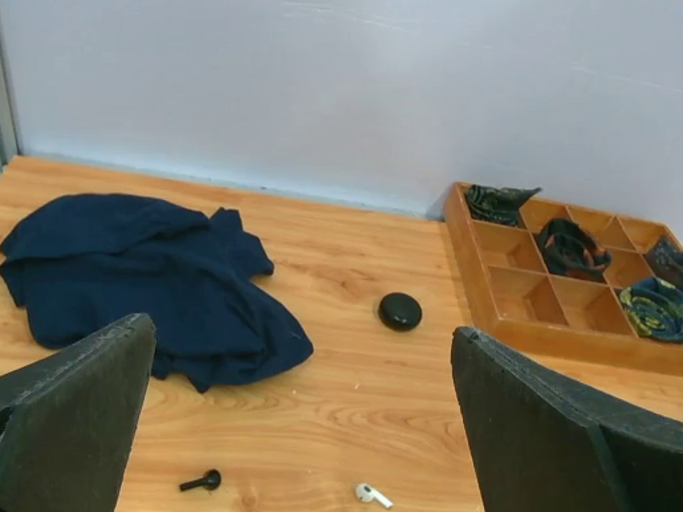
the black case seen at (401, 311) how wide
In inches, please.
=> 2.0 inches
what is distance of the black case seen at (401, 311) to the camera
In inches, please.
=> 22.6 inches
